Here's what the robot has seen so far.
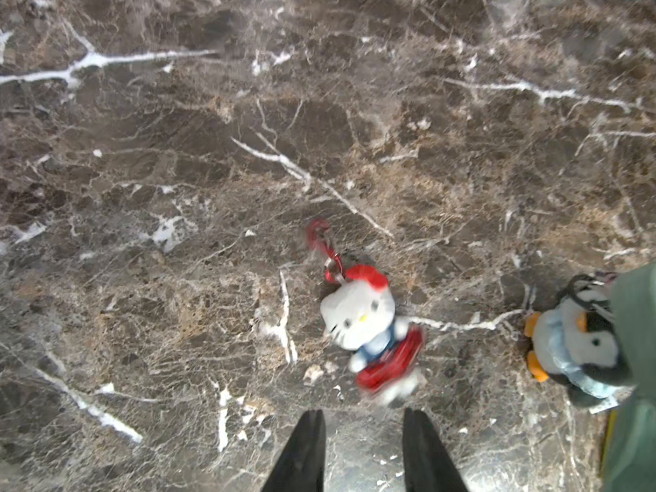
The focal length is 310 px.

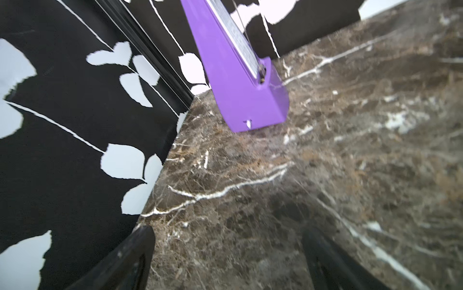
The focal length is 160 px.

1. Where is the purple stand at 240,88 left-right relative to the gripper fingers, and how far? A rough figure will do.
right 2 centimeters
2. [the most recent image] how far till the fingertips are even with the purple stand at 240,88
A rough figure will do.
19 centimeters
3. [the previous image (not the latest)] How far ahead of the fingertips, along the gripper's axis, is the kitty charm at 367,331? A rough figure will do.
12 centimeters
